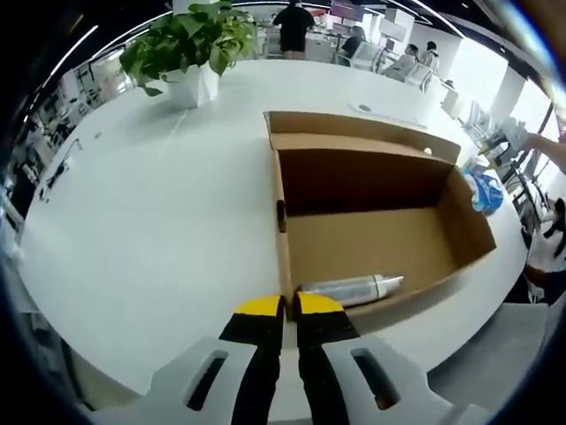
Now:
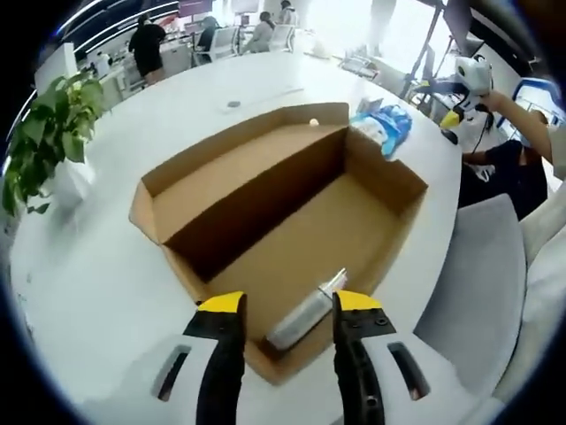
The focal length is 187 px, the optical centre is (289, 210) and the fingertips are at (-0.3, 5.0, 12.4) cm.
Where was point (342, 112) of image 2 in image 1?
[453, 153]
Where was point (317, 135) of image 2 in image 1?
[428, 156]
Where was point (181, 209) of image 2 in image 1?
[301, 142]
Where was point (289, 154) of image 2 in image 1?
[403, 154]
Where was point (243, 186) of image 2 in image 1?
[359, 151]
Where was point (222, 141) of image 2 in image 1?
[348, 125]
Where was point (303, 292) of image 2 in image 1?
[359, 272]
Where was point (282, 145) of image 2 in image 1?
[398, 149]
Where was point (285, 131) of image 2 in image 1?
[401, 146]
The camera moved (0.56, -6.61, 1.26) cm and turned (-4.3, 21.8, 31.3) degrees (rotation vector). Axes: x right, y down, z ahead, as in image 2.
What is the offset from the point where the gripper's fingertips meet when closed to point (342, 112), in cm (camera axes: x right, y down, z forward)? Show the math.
In image 1: (453, 153)
Lens distortion: too large to triangulate
Estimated depth ≈ 26.0 cm
Right of the camera ≈ 8.4 cm
Down from the camera ≈ -15.5 cm
From the fingertips = (right, down, depth) - fingertips = (8.4, -15.5, 26.0) - (-0.3, 5.0, 12.4) = (8.7, -20.5, 13.6) cm
Between the fingers? no
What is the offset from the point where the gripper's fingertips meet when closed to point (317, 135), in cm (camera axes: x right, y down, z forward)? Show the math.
In image 1: (428, 156)
Lens distortion: too large to triangulate
Estimated depth ≈ 23.7 cm
Right of the camera ≈ 3.7 cm
Down from the camera ≈ -10.1 cm
From the fingertips = (right, down, depth) - fingertips = (3.7, -10.1, 23.7) - (-0.3, 5.0, 12.4) = (4.0, -15.1, 11.3) cm
Between the fingers? no
